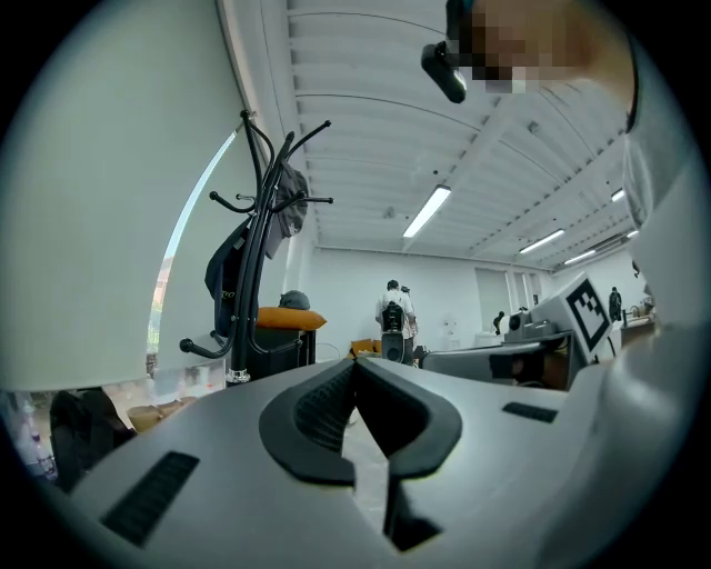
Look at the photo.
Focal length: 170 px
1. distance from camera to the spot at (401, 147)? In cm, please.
About 149.2 cm
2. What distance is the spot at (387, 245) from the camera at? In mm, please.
About 3607 mm
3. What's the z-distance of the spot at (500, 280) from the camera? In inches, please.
About 151.2 in
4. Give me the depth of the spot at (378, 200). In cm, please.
About 237.8 cm
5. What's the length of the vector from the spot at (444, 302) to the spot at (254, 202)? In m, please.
About 3.914 m
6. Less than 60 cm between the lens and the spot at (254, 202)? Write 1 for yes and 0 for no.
1
